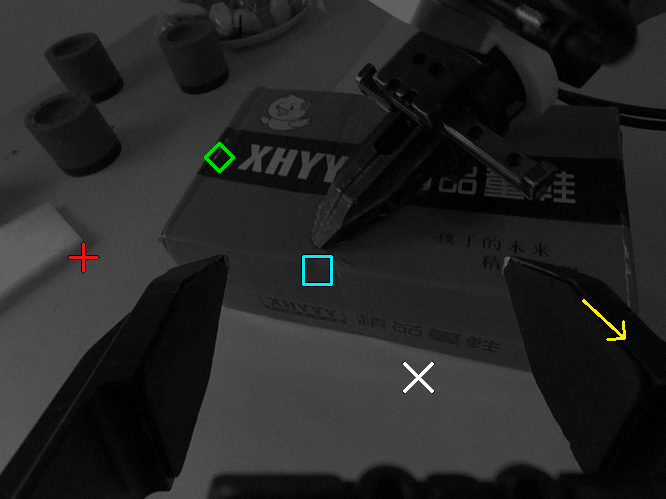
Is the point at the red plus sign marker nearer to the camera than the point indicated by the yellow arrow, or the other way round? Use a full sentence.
When the point indicated by the yellow arrow and the point at the red plus sign marker are compared by distance to the camera, the closer is the point indicated by the yellow arrow.
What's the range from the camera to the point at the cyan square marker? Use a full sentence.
Looking through the camera, the point at the cyan square marker is about 0.196 meters away.
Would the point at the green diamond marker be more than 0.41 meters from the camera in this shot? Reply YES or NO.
NO
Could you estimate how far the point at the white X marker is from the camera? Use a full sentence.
Looking through the camera, the point at the white X marker is about 0.216 meters away.
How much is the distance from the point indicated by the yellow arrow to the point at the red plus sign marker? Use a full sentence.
A straight line from the point indicated by the yellow arrow to the point at the red plus sign marker would be 0.354 meters long.
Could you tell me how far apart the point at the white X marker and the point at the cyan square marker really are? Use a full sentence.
In the real scene, the point at the white X marker and the point at the cyan square marker are separated by 0.081 meters, point to point.
